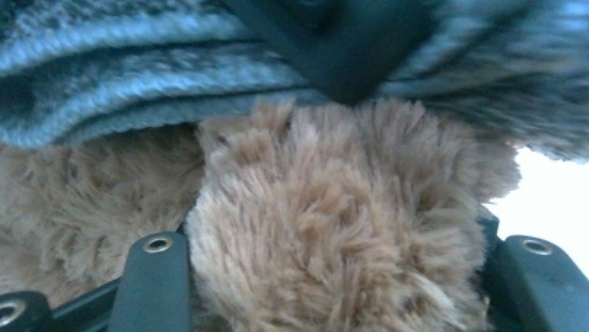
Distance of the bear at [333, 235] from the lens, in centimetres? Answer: Roughly 6.9 centimetres.
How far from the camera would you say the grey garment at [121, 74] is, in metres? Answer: The grey garment at [121, 74] sits about 0.082 metres away.
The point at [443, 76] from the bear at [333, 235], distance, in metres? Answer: Roughly 0.044 metres in a straight line.
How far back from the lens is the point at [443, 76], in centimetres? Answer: About 7.1 centimetres.
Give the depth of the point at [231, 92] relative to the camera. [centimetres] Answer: 8.3 centimetres, roughly.
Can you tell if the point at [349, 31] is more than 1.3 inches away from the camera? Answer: Yes
